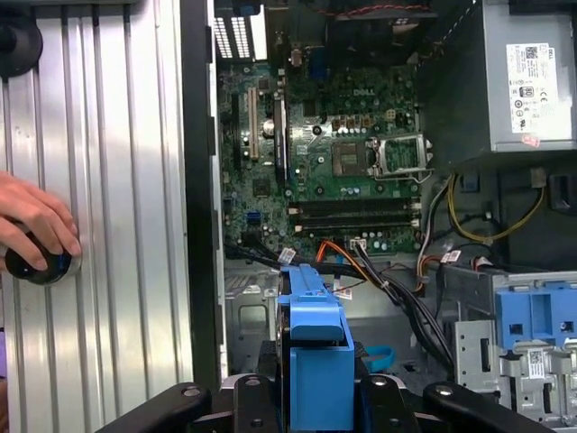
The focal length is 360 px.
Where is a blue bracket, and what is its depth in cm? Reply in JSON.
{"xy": [321, 365], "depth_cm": 11.9}
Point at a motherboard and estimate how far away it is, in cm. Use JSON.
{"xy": [325, 153], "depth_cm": 44.2}
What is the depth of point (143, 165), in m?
0.457
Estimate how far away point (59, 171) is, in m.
0.455
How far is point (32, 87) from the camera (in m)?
0.457
